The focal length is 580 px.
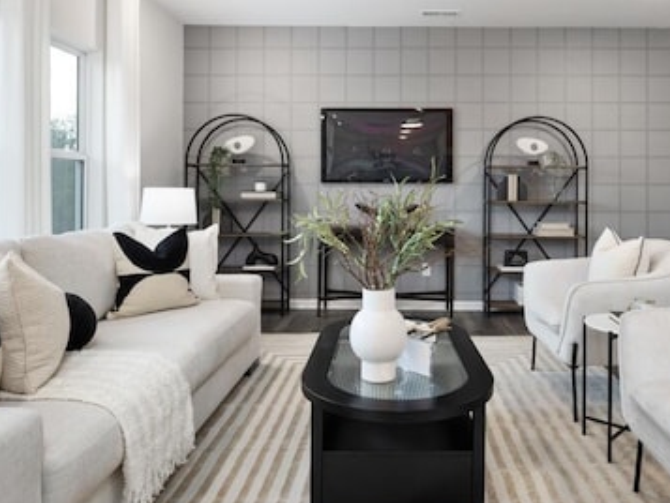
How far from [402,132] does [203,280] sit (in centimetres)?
257

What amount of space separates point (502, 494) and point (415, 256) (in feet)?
2.94

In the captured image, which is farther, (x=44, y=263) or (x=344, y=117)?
(x=344, y=117)

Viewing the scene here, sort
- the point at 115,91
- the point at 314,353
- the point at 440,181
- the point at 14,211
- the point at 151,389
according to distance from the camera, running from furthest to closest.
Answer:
the point at 440,181
the point at 115,91
the point at 14,211
the point at 314,353
the point at 151,389

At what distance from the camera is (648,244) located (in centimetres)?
315

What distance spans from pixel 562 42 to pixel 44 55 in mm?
4101

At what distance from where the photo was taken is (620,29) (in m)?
4.89

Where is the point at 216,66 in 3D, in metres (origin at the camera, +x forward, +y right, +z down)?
(5.33, -1.06, -1.70)

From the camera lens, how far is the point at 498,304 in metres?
5.07

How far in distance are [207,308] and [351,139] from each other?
8.55ft

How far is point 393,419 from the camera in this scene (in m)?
1.83

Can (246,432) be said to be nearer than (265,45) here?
Yes

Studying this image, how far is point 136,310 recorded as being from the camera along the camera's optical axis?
2965 mm

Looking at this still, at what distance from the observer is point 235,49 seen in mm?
5288

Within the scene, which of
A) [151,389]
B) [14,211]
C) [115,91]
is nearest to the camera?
[151,389]

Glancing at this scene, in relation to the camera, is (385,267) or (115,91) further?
(115,91)

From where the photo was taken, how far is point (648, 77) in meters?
4.90

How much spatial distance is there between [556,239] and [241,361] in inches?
122

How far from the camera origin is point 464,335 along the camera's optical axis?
260 cm

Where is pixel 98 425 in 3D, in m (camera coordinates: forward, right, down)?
(1.74, -0.65, 0.47)

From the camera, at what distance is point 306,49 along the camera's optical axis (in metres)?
5.20

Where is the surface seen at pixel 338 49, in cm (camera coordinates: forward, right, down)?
(517, 4, -184)

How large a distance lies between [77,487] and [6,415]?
0.31 metres
